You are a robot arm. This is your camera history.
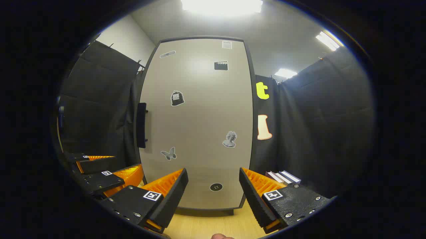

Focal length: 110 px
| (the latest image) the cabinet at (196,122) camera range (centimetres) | 30.4 |
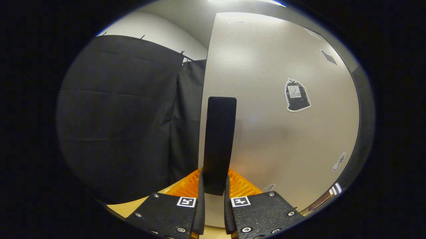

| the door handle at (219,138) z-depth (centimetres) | 11.6 |
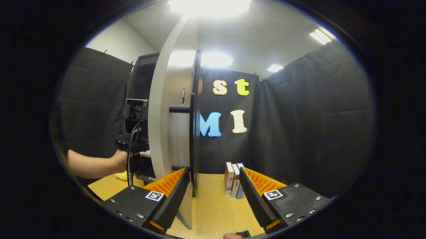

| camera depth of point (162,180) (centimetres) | 9.4 |
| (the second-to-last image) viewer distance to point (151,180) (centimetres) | 73.9 |
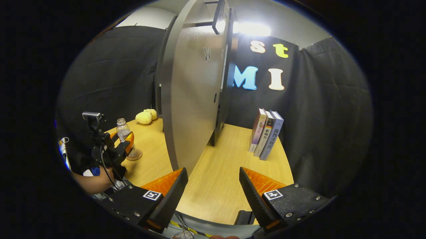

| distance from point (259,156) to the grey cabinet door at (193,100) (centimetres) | 49.4 |
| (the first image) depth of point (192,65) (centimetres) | 31.2 |
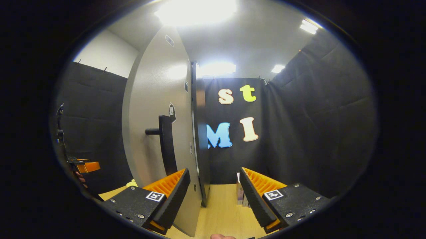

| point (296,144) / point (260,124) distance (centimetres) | 47.3 |
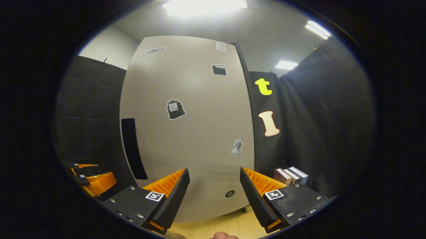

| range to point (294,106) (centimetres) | 86.7 |
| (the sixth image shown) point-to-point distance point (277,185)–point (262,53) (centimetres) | 252.0 |
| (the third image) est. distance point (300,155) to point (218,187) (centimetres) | 68.2 |
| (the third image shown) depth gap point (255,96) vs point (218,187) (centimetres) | 58.7 |
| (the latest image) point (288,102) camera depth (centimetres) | 93.7 |
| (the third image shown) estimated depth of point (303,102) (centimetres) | 62.3 |
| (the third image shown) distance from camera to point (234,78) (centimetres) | 127.4 |
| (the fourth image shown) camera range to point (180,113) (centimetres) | 15.3 |
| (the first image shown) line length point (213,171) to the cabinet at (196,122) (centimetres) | 18.0 |
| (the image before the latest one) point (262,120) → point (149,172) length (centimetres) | 115.1 |
